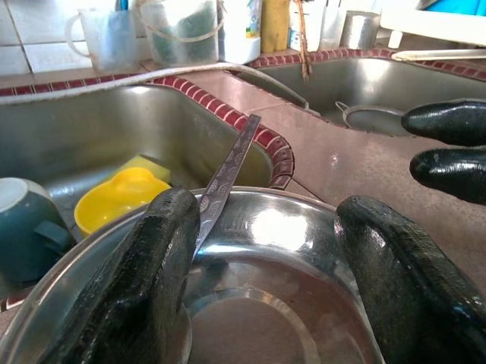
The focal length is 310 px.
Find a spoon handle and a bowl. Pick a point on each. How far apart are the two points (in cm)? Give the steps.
Spoon handle: at (227, 170), depth ≈ 17.0 cm
Bowl: at (259, 236), depth ≈ 16.1 cm
Offset in the image plane ≈ 3.9 cm
Depth offset = 17.0 - 16.1 = 0.9 cm
Distance = sqrt(offset in the image plane^2 + depth offset^2) = sqrt(3.9^2 + 0.9^2) = 4.0 cm
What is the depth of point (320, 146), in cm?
27.1
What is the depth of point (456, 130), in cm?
18.9
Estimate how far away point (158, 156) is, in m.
0.485
